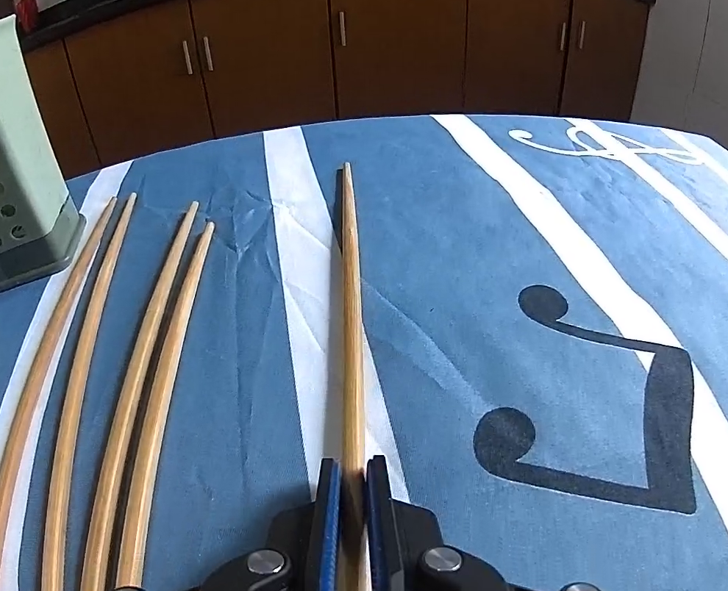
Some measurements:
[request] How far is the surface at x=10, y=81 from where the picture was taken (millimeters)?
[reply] 155 mm.
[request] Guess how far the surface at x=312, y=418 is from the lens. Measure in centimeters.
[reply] 14.1 cm.
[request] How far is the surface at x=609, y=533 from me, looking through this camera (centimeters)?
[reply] 10.7 cm.
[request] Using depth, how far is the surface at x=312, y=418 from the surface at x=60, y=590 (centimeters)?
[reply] 10.1 cm.
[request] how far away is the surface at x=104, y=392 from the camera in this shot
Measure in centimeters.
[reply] 15.0 cm.
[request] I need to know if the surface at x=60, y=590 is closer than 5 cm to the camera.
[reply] No.
